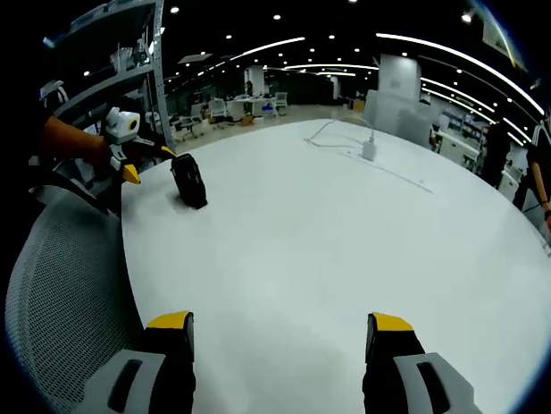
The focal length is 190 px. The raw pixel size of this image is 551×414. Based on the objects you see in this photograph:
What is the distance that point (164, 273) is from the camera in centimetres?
20.1

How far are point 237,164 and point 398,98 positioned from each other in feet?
3.399

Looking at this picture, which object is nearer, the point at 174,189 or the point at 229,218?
the point at 229,218

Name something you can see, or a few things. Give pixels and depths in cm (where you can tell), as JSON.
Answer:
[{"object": "tape measure", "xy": [190, 181], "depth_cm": 31.6}, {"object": "mesh chair", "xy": [74, 290]}]

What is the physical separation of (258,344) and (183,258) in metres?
0.147

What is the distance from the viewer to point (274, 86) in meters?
4.645

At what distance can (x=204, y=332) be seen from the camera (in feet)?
0.474

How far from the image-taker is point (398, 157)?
0.540 meters

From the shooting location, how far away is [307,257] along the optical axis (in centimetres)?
22.1

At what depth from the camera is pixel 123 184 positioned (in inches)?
17.59

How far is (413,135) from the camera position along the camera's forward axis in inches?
31.67

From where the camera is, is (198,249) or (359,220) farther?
(359,220)

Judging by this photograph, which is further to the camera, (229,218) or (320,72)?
(320,72)

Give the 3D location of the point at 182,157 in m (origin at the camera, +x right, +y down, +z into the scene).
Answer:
(-0.175, -0.095, 0.319)

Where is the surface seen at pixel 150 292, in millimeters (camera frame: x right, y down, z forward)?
(-153, 100, 176)

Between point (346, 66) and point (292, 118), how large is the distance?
2.843 metres

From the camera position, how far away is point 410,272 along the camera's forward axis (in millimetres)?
187

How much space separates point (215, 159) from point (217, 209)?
0.823ft
